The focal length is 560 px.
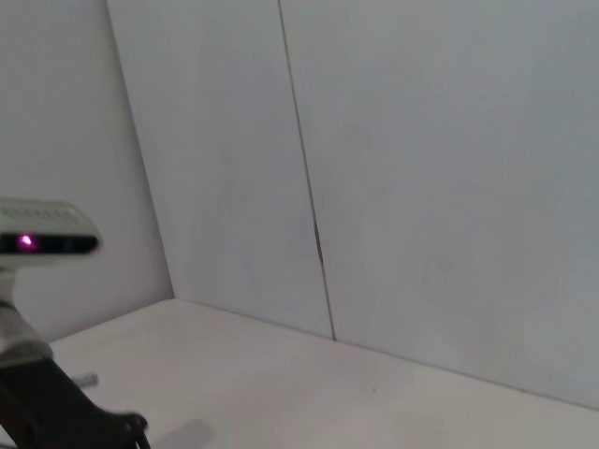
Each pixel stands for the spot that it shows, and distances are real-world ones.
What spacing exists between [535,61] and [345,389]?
0.366 m

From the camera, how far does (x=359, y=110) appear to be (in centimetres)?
59.4

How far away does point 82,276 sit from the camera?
0.944 meters

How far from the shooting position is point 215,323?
86.8 centimetres

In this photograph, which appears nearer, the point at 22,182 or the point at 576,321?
the point at 576,321

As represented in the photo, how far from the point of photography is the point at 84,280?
3.102ft

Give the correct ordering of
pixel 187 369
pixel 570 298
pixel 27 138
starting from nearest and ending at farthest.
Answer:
pixel 570 298 < pixel 187 369 < pixel 27 138

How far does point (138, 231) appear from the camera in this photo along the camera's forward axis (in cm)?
100.2

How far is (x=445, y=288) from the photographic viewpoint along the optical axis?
0.578m

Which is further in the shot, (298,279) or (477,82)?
(298,279)

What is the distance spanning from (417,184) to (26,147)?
61.6cm

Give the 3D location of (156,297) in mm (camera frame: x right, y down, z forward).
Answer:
(-272, 131, 1037)

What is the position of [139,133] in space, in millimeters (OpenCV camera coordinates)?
(-278, -156, 956)

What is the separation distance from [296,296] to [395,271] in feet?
0.618

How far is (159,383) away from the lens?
682 mm

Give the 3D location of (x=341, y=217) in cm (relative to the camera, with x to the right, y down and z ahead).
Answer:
(4.1, -1.0, 66.0)

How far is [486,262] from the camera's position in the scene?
534mm

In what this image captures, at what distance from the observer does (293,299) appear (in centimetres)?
77.2

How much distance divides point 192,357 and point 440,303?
13.47 inches

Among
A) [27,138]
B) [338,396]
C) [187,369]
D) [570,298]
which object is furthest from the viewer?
[27,138]

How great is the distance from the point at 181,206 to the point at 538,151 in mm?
603

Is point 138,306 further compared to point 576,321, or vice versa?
point 138,306

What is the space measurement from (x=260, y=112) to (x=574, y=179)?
1.272 feet
